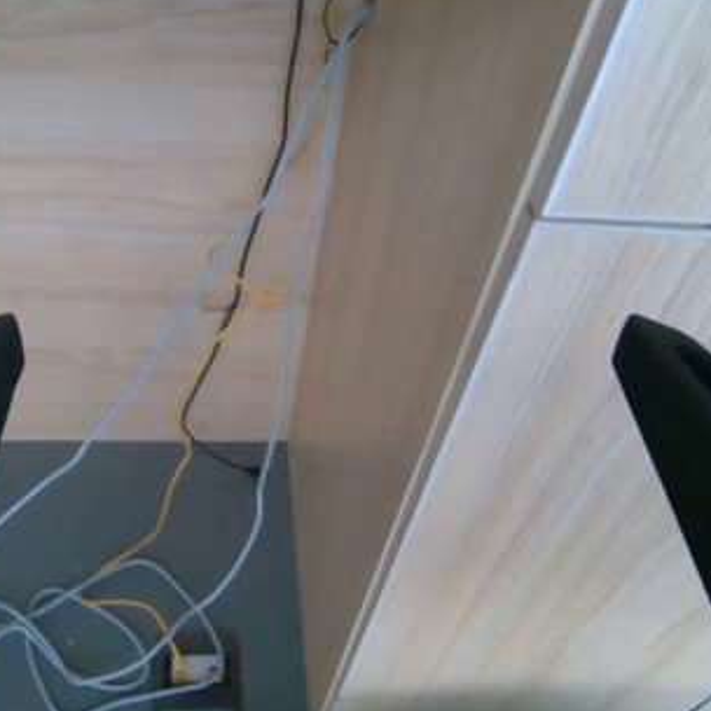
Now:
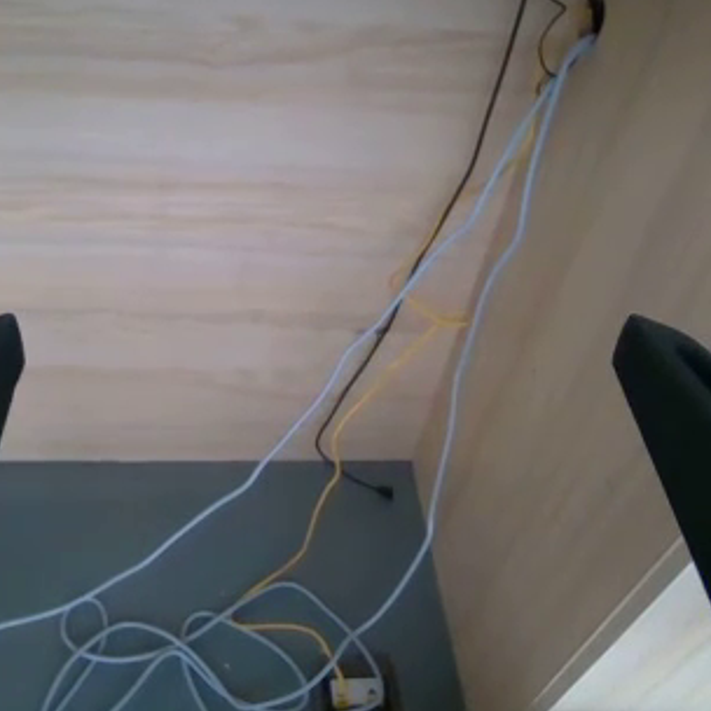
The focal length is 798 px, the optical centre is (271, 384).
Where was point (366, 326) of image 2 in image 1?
[213, 302]
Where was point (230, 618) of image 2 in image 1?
[79, 594]
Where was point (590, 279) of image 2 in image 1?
[368, 248]
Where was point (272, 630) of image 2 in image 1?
[115, 606]
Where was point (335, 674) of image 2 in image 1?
[171, 650]
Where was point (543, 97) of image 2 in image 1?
[330, 66]
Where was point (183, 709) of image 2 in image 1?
[21, 683]
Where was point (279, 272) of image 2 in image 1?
[115, 248]
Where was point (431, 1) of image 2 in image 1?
out of view
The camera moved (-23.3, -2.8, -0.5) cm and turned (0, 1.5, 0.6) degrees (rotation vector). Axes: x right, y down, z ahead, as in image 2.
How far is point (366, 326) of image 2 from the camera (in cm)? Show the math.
Same point in image 1: (213, 302)
Lens distortion: small
With the camera's turn undone = (213, 302) rotated by (0, -1.5, -0.6) degrees = (191, 303)
Disparity in x = 191 - 366 = -175 px
Pixels from centre = 191 - 271 = -80 px
Depth = (focal length * move right - pixels from centre * move ahead) / disparity = (798 * (-23.3) - (-80) * (-0.5)) / (-175) = (-18593.4 - 40) / (-175) = -18633.4 / (-175) = 106.5 cm
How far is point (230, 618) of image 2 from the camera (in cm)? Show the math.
Same point in image 1: (79, 594)
Lens distortion: small
With the camera's turn undone = (79, 594) rotated by (0, -1.5, -0.6) degrees = (59, 598)
Disparity in x = 59 - 230 = -171 px
Pixels from centre = 59 - 271 = -212 px
Depth = (focal length * move right - pixels from centre * move ahead) / disparity = (798 * (-23.3) - (-212) * (-0.5)) / (-171) = (-18593.4 - 106) / (-171) = -18699.4 / (-171) = 109.4 cm
